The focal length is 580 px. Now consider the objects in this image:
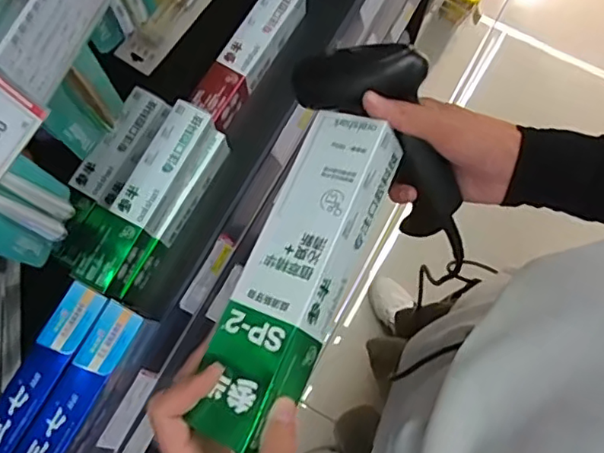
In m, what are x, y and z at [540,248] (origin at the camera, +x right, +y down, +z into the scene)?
(0.302, 0.028, 0.745)

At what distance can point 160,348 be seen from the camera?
68.5 cm

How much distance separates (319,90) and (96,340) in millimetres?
344

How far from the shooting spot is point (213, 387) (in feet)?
1.146

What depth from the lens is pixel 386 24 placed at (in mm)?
1139

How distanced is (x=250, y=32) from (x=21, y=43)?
505mm

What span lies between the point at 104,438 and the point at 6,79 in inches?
20.86

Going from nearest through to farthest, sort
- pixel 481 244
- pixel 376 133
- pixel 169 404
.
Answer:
pixel 169 404 < pixel 376 133 < pixel 481 244

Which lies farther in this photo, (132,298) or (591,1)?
(591,1)

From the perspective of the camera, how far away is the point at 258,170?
73.6 cm

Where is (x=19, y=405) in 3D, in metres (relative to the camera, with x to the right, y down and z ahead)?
(-0.275, 0.174, 0.556)

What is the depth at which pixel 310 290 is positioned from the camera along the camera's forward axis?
1.168ft

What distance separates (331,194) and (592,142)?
188mm

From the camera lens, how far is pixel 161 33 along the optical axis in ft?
2.506

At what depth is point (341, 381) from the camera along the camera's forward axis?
138.6cm

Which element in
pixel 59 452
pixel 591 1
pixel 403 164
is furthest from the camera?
pixel 591 1

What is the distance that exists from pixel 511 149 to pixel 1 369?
23.57 inches

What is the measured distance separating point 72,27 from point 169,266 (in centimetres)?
46.4

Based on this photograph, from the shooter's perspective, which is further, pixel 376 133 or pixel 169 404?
pixel 376 133

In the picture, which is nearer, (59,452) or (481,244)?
(59,452)

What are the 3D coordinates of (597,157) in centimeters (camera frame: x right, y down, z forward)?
(20.4, -4.8, 40.4)

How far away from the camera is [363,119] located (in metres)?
0.387

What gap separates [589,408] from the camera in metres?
0.301
